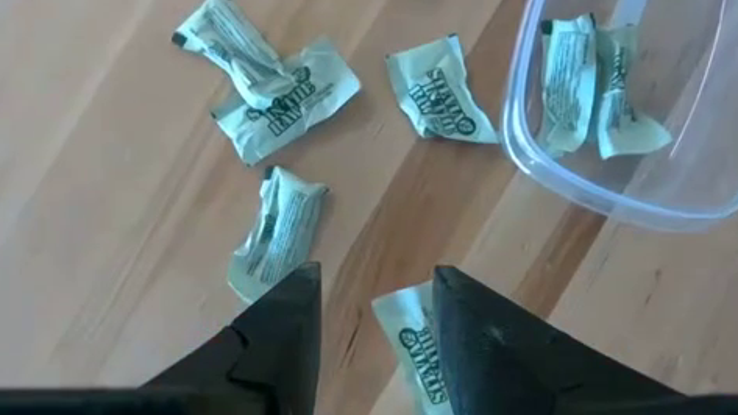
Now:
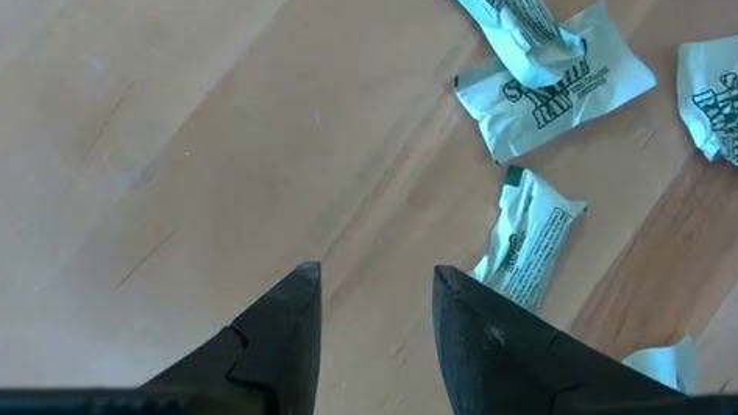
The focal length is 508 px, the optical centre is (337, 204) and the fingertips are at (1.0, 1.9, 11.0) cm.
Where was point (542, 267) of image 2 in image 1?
[290, 235]
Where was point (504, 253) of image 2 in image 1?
[263, 228]
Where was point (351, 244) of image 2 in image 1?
[160, 236]
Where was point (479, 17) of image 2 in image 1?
[223, 68]
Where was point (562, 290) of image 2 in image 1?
[323, 252]
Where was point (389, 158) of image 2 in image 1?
[180, 172]
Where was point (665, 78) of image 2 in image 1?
[383, 82]
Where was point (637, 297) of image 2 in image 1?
[390, 250]
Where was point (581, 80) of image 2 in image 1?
[310, 96]
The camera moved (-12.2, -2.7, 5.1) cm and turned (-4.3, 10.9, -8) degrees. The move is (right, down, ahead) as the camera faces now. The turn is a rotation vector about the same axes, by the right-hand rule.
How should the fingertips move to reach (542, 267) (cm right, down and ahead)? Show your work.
In image 1: (290, 235)
Lens distortion: small
With the camera's turn undone = (290, 235) rotated by (4.3, -10.9, 8) degrees = (189, 183)
Shift in x = 189 - 542 = -353 px
Pixels from centre = 189 - 337 = -148 px
Depth = (focal length * move right - pixels from centre * move ahead) / shift = (508 * (-12.2) - (-148) * 5.1) / (-353) = (-6197.6 - (-754.8)) / (-353) = -5442.8 / (-353) = 15.4 cm
Right of the camera = (x - centre x) * depth / focal length = (542 - 337) * 15.4 / 508 = 6.2 cm
Down from the camera = (y - centre y) * depth / focal length = (267 - 204) * 15.4 / 508 = 1.9 cm
Offset = (right, down, depth) - fingertips = (6.2, 1.9, 15.4) - (1.0, 1.9, 11.0) = (5.2, 0.0, 4.4) cm
Between the fingers? no
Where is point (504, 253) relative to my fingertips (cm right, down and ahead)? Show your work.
In image 1: (263, 228)
Lens distortion: small
With the camera's turn undone = (263, 228) rotated by (4.3, -10.9, 8) degrees = (160, 172)
Shift in x = 160 - 504 = -344 px
Pixels from centre = 160 - 337 = -177 px
Depth = (focal length * move right - pixels from centre * move ahead) / shift = (508 * (-12.2) - (-177) * 5.1) / (-344) = (-6197.6 - (-902.7)) / (-344) = -5294.9 / (-344) = 15.4 cm
Right of the camera = (x - centre x) * depth / focal length = (504 - 337) * 15.4 / 508 = 5.1 cm
Down from the camera = (y - centre y) * depth / focal length = (253 - 204) * 15.4 / 508 = 1.5 cm
Offset = (right, down, depth) - fingertips = (5.1, 1.5, 15.4) - (1.0, 1.9, 11.0) = (4.1, -0.4, 4.4) cm
Between the fingers? no
